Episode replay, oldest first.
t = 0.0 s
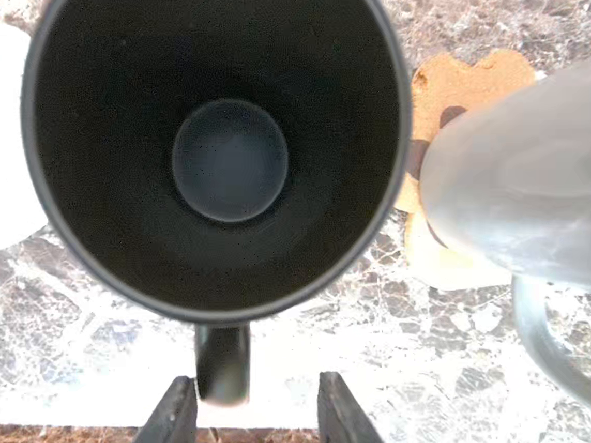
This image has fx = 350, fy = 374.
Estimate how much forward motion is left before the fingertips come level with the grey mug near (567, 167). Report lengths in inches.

1.3 inches

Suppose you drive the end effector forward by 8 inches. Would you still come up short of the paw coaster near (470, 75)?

nope

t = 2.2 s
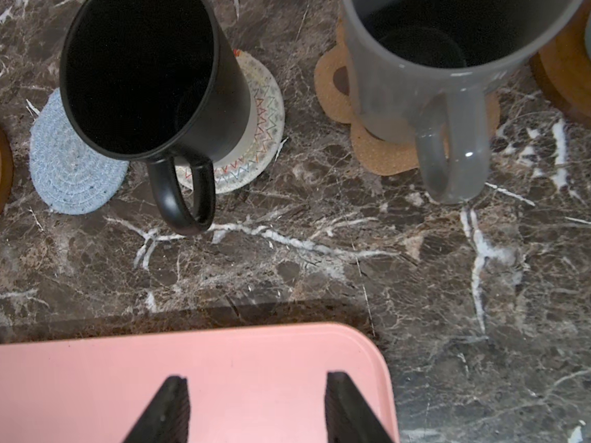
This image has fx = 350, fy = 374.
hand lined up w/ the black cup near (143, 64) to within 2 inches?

nope

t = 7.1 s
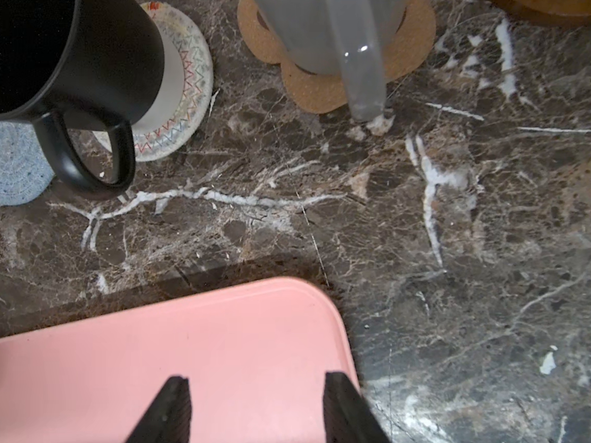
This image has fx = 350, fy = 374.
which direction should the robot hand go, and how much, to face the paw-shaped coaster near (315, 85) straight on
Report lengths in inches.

right 1.5 inches / up 1.9 inches

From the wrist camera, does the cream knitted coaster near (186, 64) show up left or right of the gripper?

left

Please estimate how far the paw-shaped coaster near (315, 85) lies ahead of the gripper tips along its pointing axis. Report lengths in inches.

6.1 inches

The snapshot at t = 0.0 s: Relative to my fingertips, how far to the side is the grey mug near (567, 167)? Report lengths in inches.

right 3.6 inches

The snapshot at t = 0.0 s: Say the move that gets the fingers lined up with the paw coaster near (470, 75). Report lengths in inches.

right 4.7 inches / up 2.2 inches

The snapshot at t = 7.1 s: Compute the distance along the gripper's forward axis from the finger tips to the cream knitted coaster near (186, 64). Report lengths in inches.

7.4 inches

